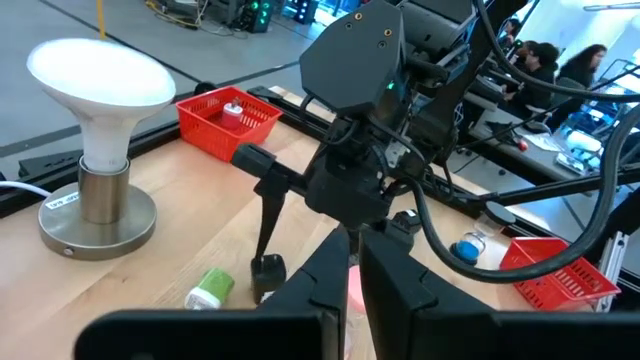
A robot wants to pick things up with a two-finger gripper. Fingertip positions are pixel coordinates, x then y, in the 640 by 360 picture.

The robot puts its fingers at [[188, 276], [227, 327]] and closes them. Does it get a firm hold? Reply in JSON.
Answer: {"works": true}

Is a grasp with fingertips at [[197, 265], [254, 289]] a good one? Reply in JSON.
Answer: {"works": false, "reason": "slips"}

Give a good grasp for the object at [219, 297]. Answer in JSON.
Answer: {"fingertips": [[186, 287], [233, 313]]}

